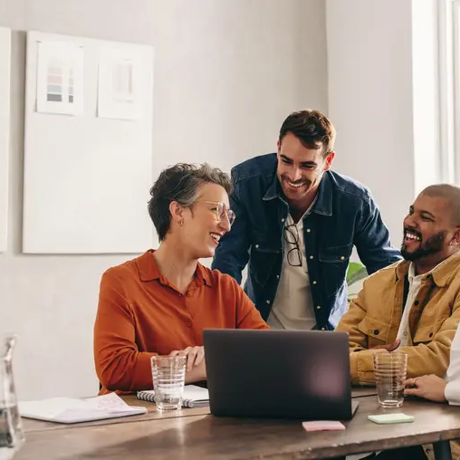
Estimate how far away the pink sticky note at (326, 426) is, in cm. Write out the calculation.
Endpoints: (302, 426), (344, 425)
True span ≈ 8.1 cm
Span in the image = √((344 − 302)² + (426 − 425)²) = 42 px
Focal length ≈ 840 px
Distance = focal length × true span / span in the image = 840 × 8.1 / 42 = 162.0 cm
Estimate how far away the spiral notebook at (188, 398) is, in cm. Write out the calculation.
Endpoints: (137, 399), (208, 390)
True span ≈ 17.1 cm
Span in the image = √((208 − 137)² + (399 − 390)²) = 72 px
Distance = focal length × true span / span in the image = 840 × 17.1 / 72 = 199.5 cm
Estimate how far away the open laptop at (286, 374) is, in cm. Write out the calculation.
Endpoints: (206, 373), (350, 375)
True span ≈ 29.2 cm
Span in the image = √((350 − 206)² + (375 − 373)²) = 144 px
Distance = focal length × true span / span in the image = 840 × 29.2 / 144 = 170.3 cm
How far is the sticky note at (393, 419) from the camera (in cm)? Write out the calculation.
Endpoints: (368, 420), (414, 417)
True span ≈ 9.2 cm
Span in the image = √((414 − 368)² + (420 − 417)²) = 46 px
Distance = focal length × true span / span in the image = 840 × 9.2 / 46 = 168.0 cm
